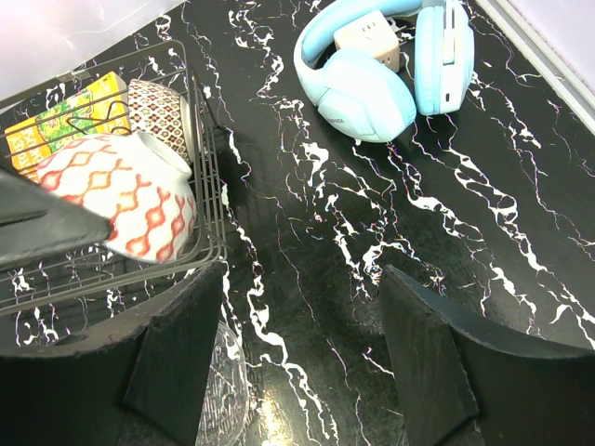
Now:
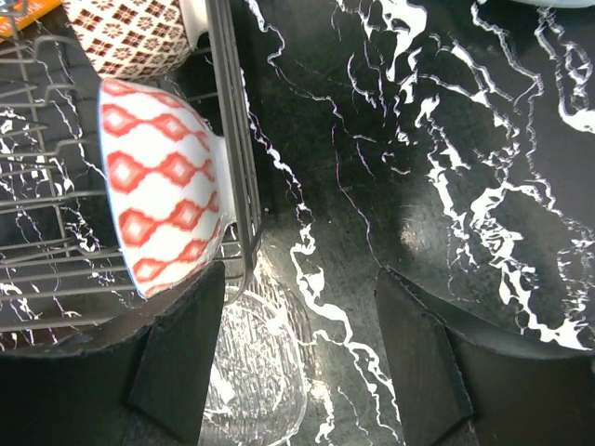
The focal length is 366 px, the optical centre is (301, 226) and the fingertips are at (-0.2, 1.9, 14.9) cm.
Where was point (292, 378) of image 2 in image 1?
[242, 397]
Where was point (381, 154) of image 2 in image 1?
[305, 228]
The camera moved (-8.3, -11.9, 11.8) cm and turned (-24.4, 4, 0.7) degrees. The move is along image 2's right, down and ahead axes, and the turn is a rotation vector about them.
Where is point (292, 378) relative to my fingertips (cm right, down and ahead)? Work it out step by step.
In image 1: (242, 397)
Lens distortion: small
Without the rotation = (242, 397) rotated by (24.4, -4, -0.7) degrees = (223, 232)
Parallax in y = 232 − 378 = -146 px
Pixels from centre = 232 − 226 = 6 px
Depth = (focal length × move down − pixels from centre × move ahead) ÷ parallax = (366 × (-11.9) − 6 × 11.8) ÷ (-146) = (-4355.4 − 70.8) ÷ (-146) = -4426.2 ÷ (-146) = 30.3 cm
Right of the camera = (x − centre x) × depth ÷ focal length = (292 − 301) × 30.3 ÷ 366 = -0.7 cm
Down from the camera = (y − centre y) × depth ÷ focal length = (378 − 226) × 30.3 ÷ 366 = 12.6 cm
From the fingertips = (right, down, depth) − fingertips = (-0.7, 12.6, 30.3) − (-0.2, 1.9, 14.9) = (-0.5, 10.7, 15.4) cm
Would closing now pinch that exact spot? no
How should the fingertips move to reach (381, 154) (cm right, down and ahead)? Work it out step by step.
In image 1: (305, 228)
Lens distortion: small
Without the rotation = (305, 228) rotated by (24.4, -4, -0.7) degrees = (277, 62)
Parallax in x = 277 − 381 = -104 px
Pixels from centre = 277 − 301 = -24 px
Depth = (focal length × move right − pixels from centre × move ahead) ÷ parallax = (366 × (-8.3) − (-24) × 11.8) ÷ (-104) = (-3037.8 − (-283.2)) ÷ (-104) = -2754.6 ÷ (-104) = 26.5 cm
Right of the camera = (x − centre x) × depth ÷ focal length = (381 − 301) × 26.5 ÷ 366 = 5.8 cm
Down from the camera = (y − centre y) × depth ÷ focal length = (154 − 226) × 26.5 ÷ 366 = -5.2 cm
From the fingertips = (right, down, depth) − fingertips = (5.8, -5.2, 26.5) − (-0.2, 1.9, 14.9) = (6.0, -7.1, 11.6) cm
Would closing now pinch that exact spot? no
